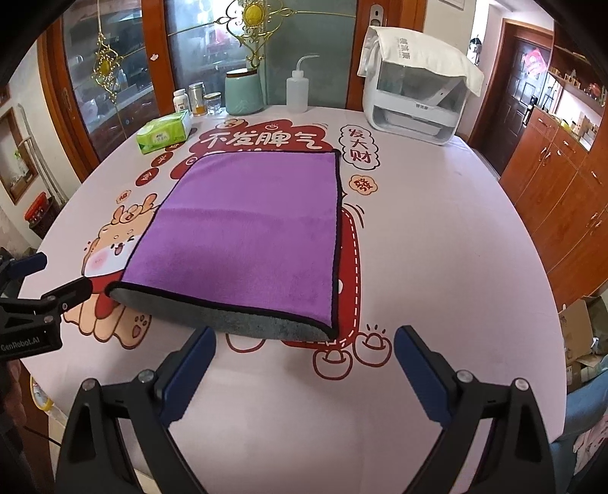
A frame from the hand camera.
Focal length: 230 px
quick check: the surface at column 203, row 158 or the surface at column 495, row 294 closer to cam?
The surface at column 495, row 294.
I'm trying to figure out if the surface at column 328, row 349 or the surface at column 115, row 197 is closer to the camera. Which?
The surface at column 328, row 349.
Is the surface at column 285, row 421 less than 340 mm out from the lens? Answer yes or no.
Yes.
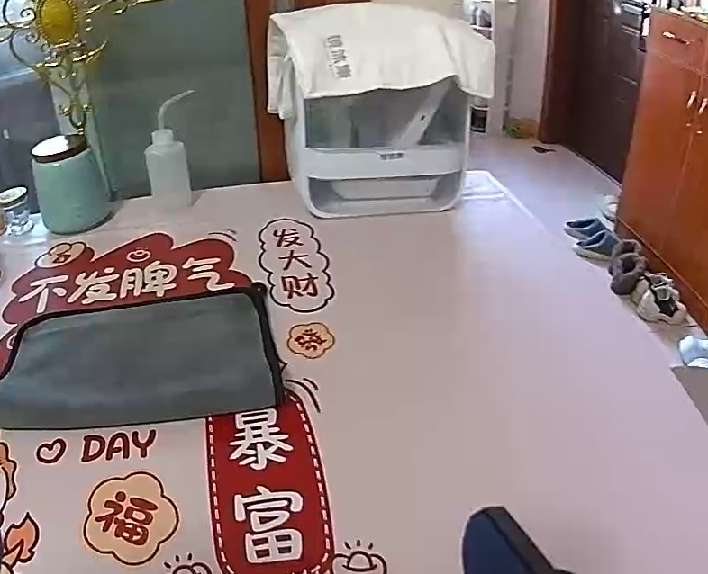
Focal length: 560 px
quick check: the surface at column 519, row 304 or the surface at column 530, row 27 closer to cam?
The surface at column 519, row 304.
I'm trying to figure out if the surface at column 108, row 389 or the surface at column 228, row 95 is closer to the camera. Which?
The surface at column 108, row 389.
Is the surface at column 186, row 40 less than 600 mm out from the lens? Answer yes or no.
No.
